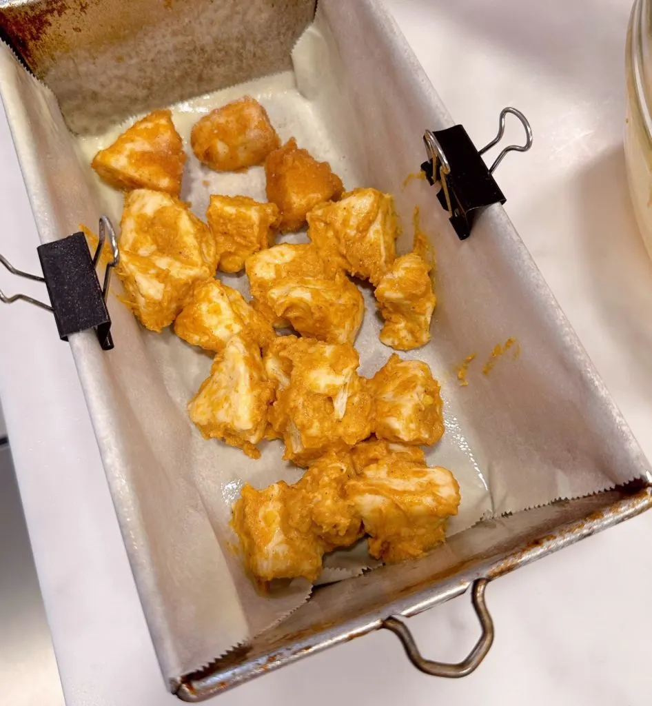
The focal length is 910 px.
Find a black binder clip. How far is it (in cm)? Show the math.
Location: (466, 172)
Opposite edges: (451, 223), (503, 108)
Apparent size = sqrt((503 - 451)^2 + (223 - 108)^2) = 126 px
True size: about 3.8 cm
Distance from the camera = focal length * true size / apparent size = 910 * 3.8 / 126 = 27.4 cm
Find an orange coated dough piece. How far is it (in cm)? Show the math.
Location: (160, 256)
Opposite edges: (160, 192), (160, 329)
Apparent size = 329 - 192 = 137 px
True size: about 4.8 cm
Distance from the camera = focal length * true size / apparent size = 910 * 4.8 / 137 = 31.9 cm
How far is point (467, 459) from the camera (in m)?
0.305
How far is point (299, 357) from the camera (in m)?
0.297
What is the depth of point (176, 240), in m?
0.317
